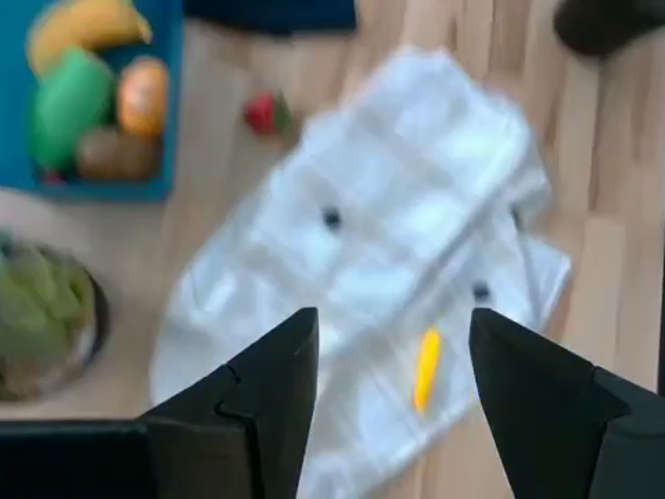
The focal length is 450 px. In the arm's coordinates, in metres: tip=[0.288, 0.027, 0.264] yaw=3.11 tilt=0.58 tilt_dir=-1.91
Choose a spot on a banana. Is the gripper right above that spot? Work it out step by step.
Banana: pixel (92, 25)
Going straight down, the gripper lands at: (311, 340)
Gap right in the image ≈ -0.183 m
Gap up in the image ≈ 0.243 m
Image right, in the arm's axes = (cos(yaw), sin(yaw)) = (cos(3.11), sin(3.11)) = (-1.000, 0.032)
Image up, in the arm's axes = (-sin(yaw), cos(yaw)) = (-0.032, -1.000)
Move = gap right × image right + gap up × image up = -0.183 × (-1.000, 0.032) + 0.243 × (-0.032, -1.000) = (0.175, -0.249) m
Goal = tip + move = (0.288, 0.027) + (0.175, -0.249) = (0.463, -0.222) m
Distance to move = √(0.175² + (-0.249)²) = 0.304 m
Lined up (within 0.02 m)? 0.304 ≥ 0.02, so no
